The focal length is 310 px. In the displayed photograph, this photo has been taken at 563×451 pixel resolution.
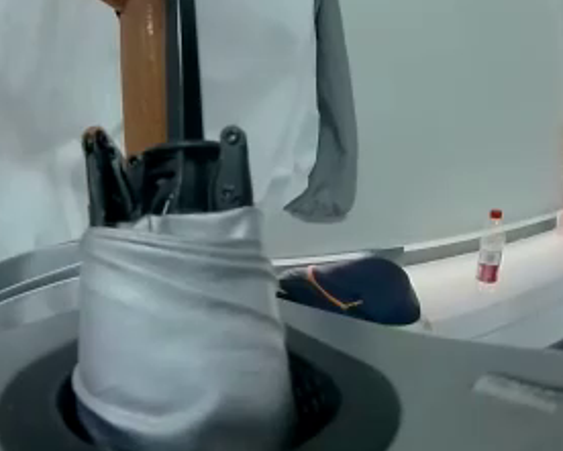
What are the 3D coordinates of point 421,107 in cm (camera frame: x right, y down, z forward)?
(39.8, -30.4, 81.2)

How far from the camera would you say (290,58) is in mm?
195

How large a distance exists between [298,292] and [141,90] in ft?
2.322

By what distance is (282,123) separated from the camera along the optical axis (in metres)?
0.208

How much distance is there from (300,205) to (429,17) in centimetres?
76.7

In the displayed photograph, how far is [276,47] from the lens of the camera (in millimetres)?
187

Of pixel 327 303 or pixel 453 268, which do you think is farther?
pixel 453 268

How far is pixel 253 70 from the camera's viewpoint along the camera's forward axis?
18.5 cm

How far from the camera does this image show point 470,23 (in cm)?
76.6

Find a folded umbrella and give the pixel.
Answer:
(182, 9)

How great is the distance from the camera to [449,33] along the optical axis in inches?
29.93

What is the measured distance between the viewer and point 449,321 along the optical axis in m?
0.781

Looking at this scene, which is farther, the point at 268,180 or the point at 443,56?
the point at 443,56

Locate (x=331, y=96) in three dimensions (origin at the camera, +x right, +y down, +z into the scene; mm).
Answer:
(57, -130, 308)

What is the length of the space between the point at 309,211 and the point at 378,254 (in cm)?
63.4

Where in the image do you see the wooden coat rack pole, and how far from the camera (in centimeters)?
(139,27), 9.6 centimeters

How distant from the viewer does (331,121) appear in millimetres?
316

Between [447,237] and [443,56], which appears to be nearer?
[443,56]

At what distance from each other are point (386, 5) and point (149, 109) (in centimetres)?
86.4
